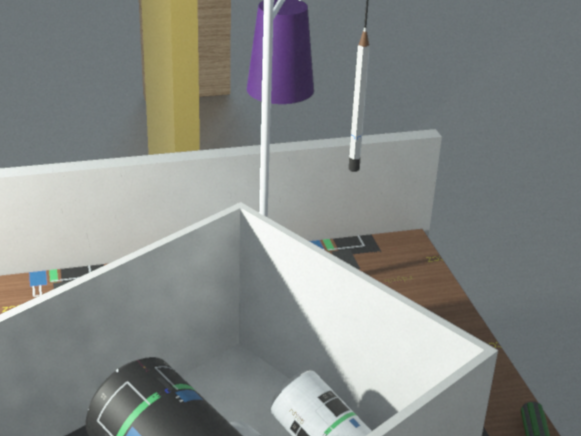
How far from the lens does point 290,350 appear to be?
984 mm

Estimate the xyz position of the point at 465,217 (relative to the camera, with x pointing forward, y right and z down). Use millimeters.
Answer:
(2545, 443, -1)

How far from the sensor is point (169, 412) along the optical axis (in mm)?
719

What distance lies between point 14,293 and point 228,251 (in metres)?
0.29

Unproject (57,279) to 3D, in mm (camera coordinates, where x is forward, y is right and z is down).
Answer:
(1136, -267, 70)

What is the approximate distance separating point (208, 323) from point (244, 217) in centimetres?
11.9

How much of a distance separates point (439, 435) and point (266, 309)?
26.4 cm

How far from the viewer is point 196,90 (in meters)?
1.82

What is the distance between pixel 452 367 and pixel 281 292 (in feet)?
0.66

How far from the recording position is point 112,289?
877 mm

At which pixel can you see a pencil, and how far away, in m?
(359, 102), 0.899 m

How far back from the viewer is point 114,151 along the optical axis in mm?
2774

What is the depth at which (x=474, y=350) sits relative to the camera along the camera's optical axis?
2.623 feet

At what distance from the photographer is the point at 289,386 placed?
866 millimetres

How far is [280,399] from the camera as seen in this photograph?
2.844ft

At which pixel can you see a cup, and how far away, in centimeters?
(285,54), 104.7 centimeters
